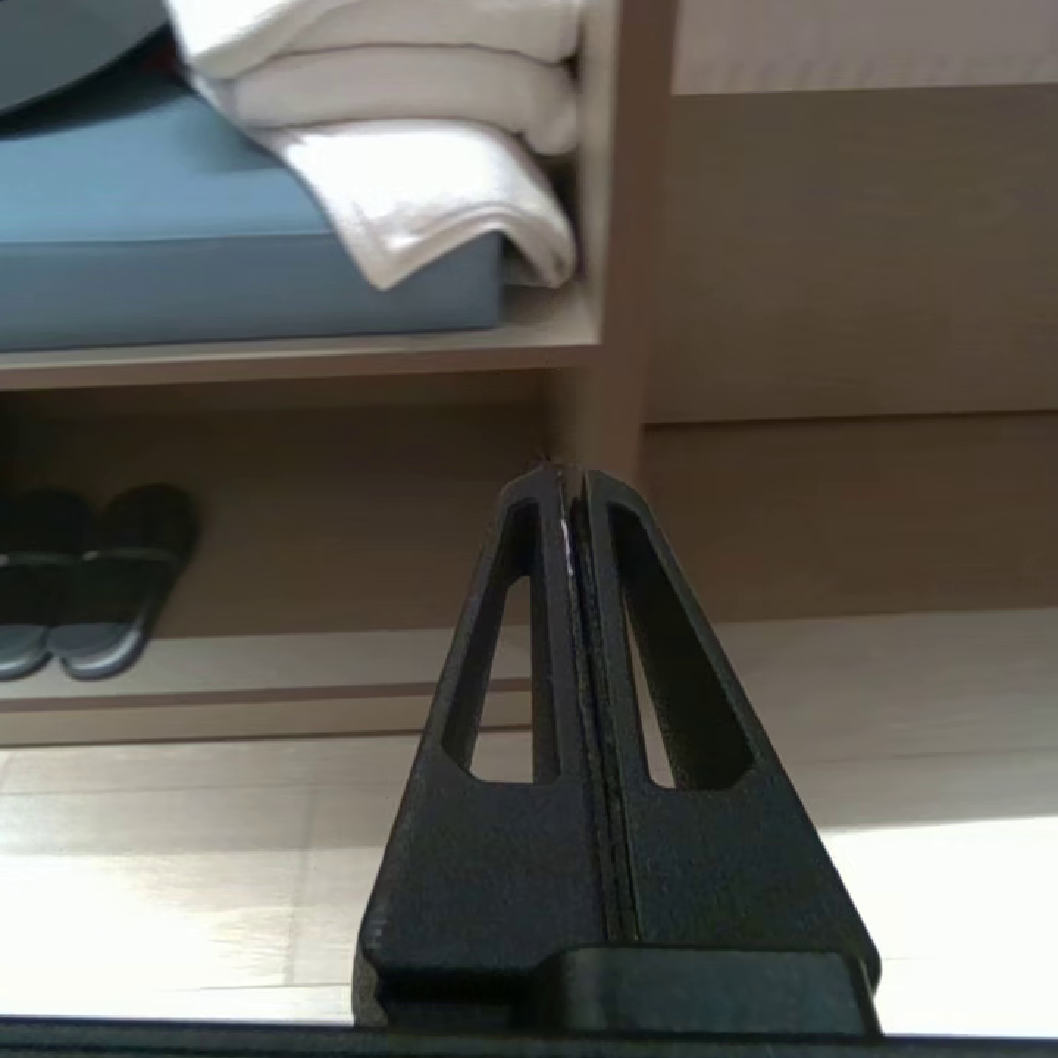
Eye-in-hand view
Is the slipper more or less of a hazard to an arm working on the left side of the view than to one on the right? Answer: more
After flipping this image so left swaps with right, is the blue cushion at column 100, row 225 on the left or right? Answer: right
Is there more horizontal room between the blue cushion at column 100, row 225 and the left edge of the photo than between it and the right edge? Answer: no
